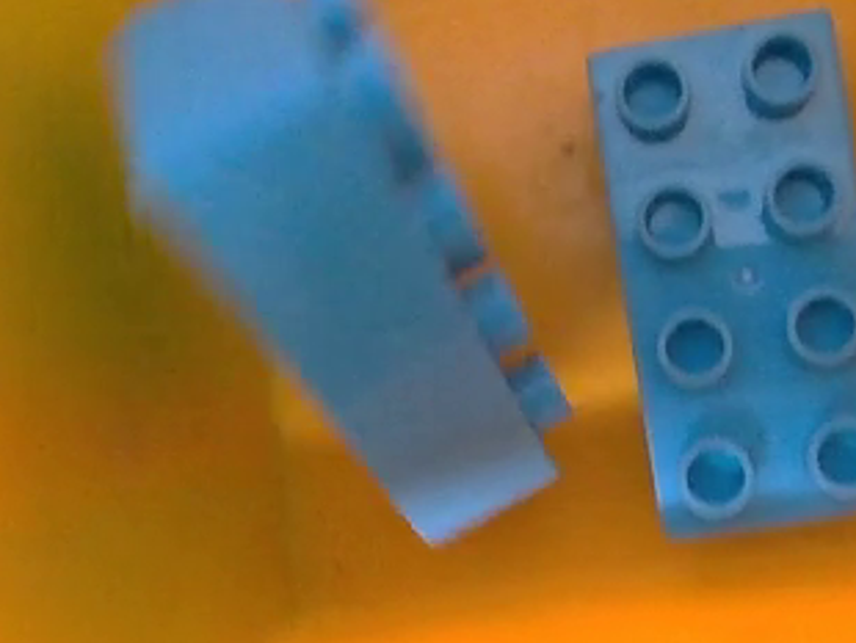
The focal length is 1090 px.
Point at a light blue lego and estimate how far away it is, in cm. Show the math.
Location: (722, 128)
Endpoints: (707, 35), (789, 522)
Apparent size = sqrt((789 - 707)^2 + (522 - 35)^2) = 494 px
True size: about 6.2 cm
Distance = focal length * true size / apparent size = 1090 * 6.2 / 494 = 13.7 cm
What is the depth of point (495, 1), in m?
0.16
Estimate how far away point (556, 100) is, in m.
0.16
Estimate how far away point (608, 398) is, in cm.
15.9
